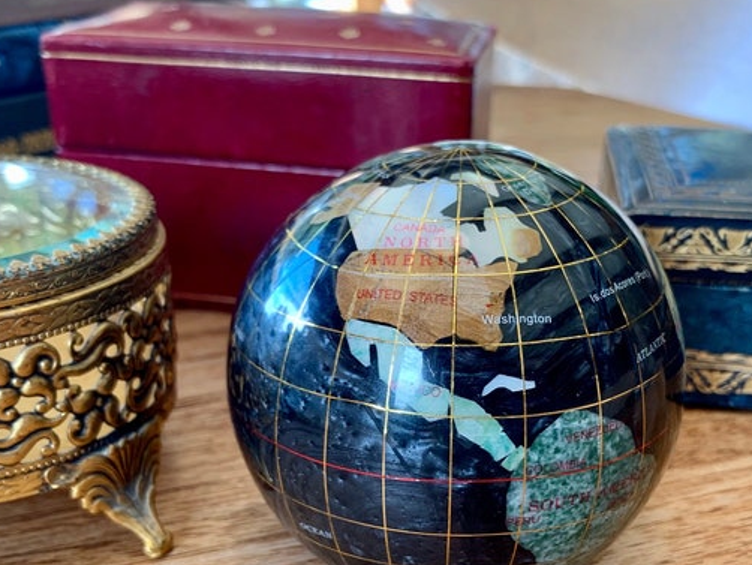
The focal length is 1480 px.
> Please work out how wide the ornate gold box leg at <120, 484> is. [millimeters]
18 mm
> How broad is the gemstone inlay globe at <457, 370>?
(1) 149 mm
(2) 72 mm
(2) 72 mm
